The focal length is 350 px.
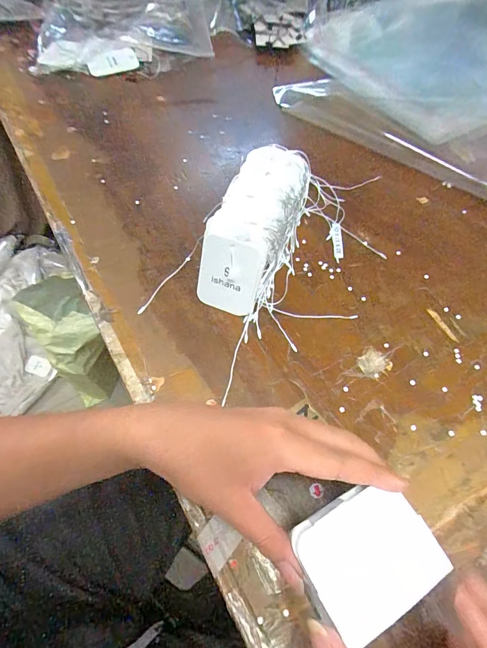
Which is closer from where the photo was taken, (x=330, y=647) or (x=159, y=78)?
(x=330, y=647)

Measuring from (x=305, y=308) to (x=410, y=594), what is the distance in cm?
21.4

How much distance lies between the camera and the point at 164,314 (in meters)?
0.319

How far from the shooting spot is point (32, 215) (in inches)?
40.42

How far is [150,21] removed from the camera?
524 millimetres

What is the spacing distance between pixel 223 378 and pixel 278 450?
10.2cm

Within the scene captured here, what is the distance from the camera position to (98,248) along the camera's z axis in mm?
348

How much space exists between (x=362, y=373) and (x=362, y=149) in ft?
0.996

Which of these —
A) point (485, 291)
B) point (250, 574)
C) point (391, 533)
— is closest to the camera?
point (391, 533)

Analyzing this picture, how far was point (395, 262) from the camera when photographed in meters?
0.357

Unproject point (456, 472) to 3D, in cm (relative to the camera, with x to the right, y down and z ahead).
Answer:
(16.0, 11.2, 26.3)

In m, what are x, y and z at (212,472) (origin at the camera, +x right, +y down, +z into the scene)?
(-0.018, 0.086, 0.202)

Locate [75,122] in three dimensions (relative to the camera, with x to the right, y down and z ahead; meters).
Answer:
(-0.211, -0.252, 0.438)

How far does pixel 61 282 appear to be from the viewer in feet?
2.737

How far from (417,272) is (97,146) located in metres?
0.394

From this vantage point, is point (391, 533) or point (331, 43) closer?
point (391, 533)

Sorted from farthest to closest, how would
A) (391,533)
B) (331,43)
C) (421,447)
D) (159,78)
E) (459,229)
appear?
(331,43)
(159,78)
(459,229)
(421,447)
(391,533)

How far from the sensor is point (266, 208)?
0.305 meters

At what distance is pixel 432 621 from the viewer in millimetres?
218

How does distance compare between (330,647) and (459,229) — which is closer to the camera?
(330,647)

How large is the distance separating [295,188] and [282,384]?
0.186 metres

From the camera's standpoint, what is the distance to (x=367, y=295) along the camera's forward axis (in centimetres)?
33.7

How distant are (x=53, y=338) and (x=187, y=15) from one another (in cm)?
63.8
